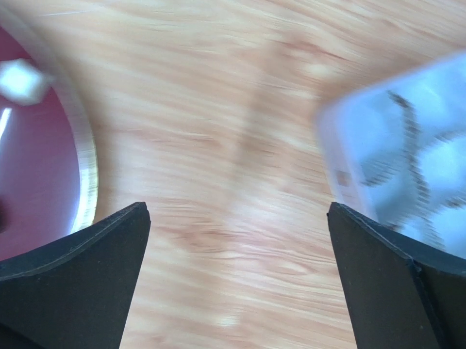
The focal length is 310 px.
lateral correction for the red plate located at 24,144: left
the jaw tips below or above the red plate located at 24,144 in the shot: below
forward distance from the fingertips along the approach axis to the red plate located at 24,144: 10.6 centimetres
